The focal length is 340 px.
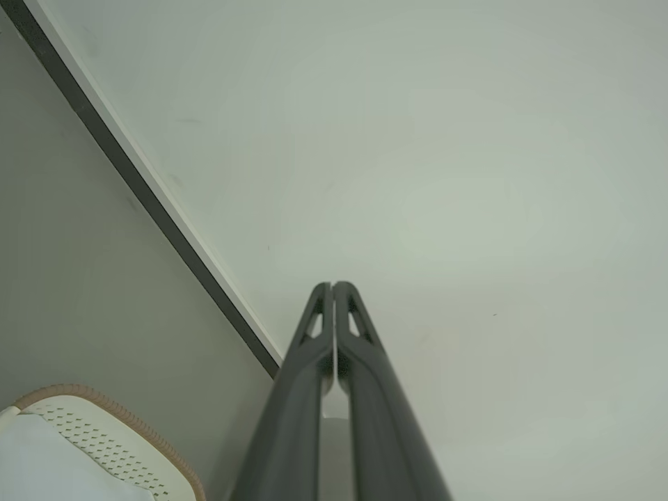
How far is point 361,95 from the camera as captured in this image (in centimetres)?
56.1

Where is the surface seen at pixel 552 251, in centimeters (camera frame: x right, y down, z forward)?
(42.7, 0.2, 66.2)

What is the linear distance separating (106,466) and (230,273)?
42.7cm

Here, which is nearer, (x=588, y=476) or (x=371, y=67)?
(x=371, y=67)

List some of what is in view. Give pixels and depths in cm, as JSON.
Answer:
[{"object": "basket", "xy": [103, 444], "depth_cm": 39.3}]

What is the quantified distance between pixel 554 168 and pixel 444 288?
0.300 meters

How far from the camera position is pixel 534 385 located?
83.7cm

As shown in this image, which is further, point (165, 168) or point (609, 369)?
point (609, 369)

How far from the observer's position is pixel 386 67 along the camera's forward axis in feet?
1.765

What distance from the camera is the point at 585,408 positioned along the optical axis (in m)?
0.854

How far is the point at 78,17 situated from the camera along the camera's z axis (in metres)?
0.535

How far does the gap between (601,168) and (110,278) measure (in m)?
0.871

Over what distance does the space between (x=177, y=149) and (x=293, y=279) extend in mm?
347

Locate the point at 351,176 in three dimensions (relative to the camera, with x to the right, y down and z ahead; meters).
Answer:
(0.033, -0.135, 0.627)

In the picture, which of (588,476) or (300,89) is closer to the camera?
(300,89)

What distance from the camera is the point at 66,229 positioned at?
1.746 ft

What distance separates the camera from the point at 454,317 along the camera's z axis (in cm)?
76.2

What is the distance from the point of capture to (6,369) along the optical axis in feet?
1.308
